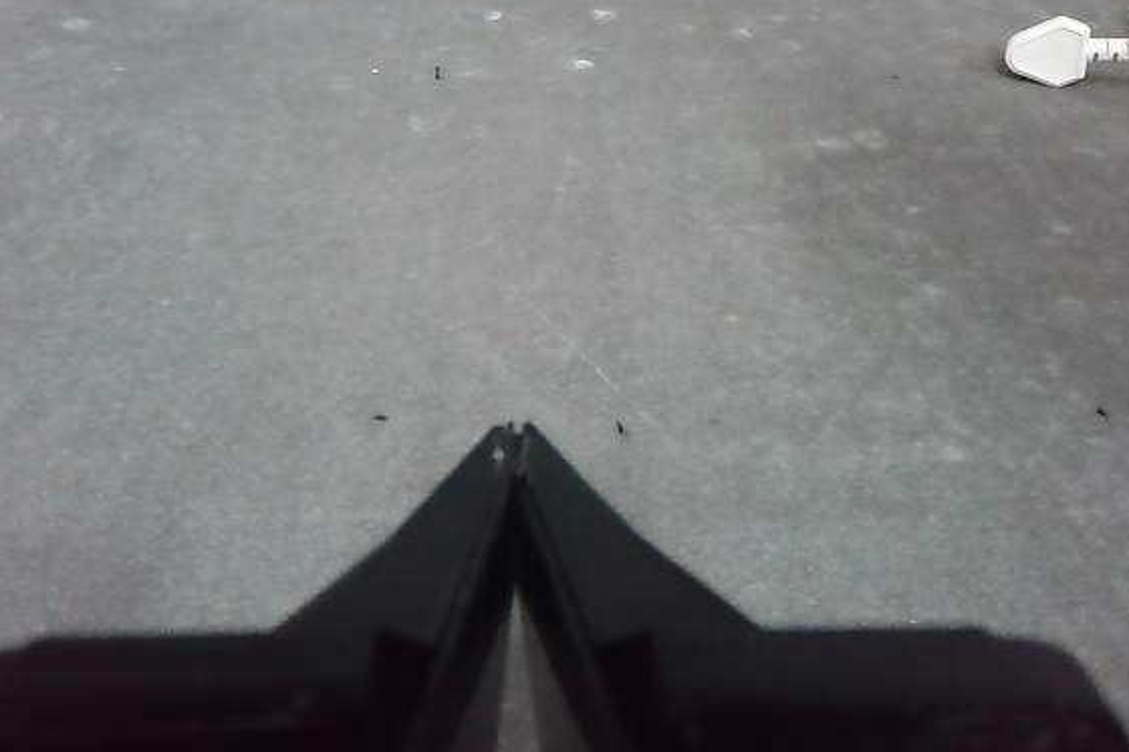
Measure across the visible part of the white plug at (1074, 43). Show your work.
Real span ≈ 3.2 cm
Opposite edges: (1068, 16), (1082, 79)
Span in pixels = √((1082 - 1068)² + (79 - 16)²) = 65 px
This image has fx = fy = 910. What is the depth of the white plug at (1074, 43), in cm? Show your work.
Distance = focal length · real span / span in pixels = 910 · 3.2 / 65 = 44.8 cm
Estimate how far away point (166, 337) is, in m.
0.301
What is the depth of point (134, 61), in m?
0.474
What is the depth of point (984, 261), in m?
0.340
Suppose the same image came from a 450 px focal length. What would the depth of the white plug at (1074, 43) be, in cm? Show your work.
Distance = focal length · real span / span in pixels = 450 · 3.2 / 65 = 22.2 cm
